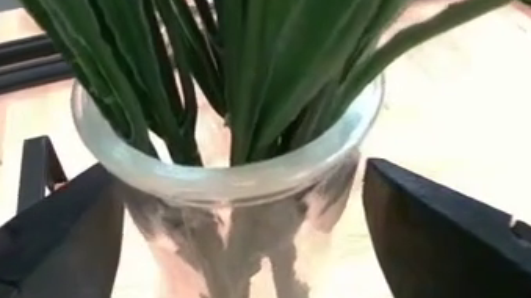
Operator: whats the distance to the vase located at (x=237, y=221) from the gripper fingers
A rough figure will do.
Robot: 3 cm
